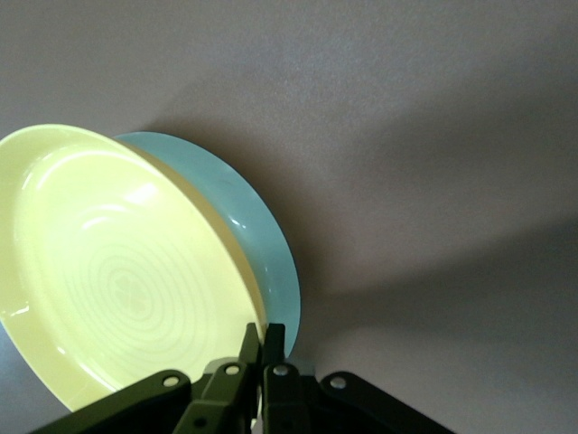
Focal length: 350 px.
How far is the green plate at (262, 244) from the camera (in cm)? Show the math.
Physical size ≈ 12.2 cm
Opposite edges: (161, 134), (301, 310)
Size in pixels = √((301 - 161)² + (310 - 134)²) = 225 px
Distance = focal length × physical size / size in pixels = 350 × 12.2 / 225 = 19.0 cm
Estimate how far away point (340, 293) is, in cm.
18.1
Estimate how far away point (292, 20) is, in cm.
15.1
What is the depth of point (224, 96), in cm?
17.2
